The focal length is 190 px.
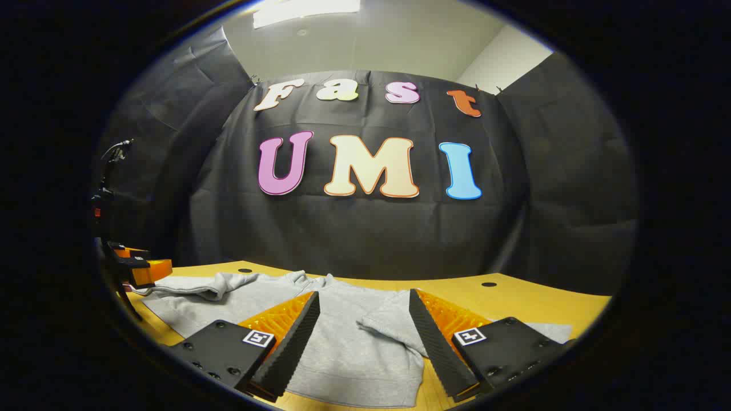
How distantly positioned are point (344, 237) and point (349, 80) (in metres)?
0.953

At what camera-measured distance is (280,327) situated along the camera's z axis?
7.6 centimetres

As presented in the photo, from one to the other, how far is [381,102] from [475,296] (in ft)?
3.232

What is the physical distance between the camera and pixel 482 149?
70.3 centimetres

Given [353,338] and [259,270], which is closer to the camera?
[353,338]

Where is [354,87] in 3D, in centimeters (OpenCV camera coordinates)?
(-6.5, -74.6, 76.8)

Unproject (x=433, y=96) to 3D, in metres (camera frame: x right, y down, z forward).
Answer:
(0.364, -0.704, 0.764)

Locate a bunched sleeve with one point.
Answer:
[188,285]

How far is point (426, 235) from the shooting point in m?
0.668

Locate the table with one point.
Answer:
(514, 300)

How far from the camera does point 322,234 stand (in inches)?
26.88

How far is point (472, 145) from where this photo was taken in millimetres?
709

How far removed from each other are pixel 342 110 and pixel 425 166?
0.490 meters

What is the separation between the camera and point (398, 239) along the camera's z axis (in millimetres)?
670

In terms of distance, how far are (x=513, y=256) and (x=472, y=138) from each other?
0.669 metres

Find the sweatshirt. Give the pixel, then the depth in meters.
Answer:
(342,342), 0.217 meters

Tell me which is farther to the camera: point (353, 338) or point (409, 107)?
point (409, 107)

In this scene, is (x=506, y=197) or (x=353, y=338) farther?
(x=506, y=197)

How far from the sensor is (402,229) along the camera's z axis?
2.210 ft

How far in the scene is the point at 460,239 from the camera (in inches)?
25.98
